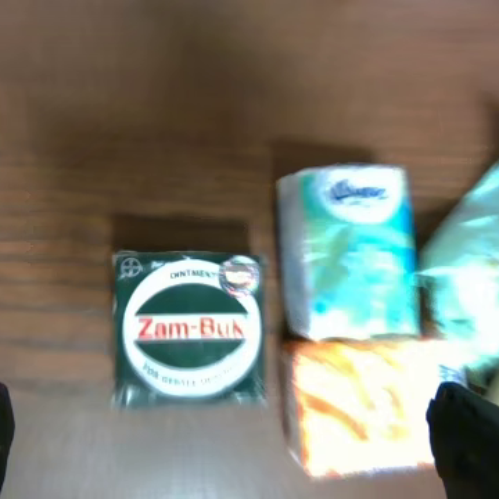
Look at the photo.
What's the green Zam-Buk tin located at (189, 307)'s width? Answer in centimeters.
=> I'd put it at 5.9 cm.
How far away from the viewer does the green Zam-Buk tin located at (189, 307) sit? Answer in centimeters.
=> It's about 18.4 cm away.
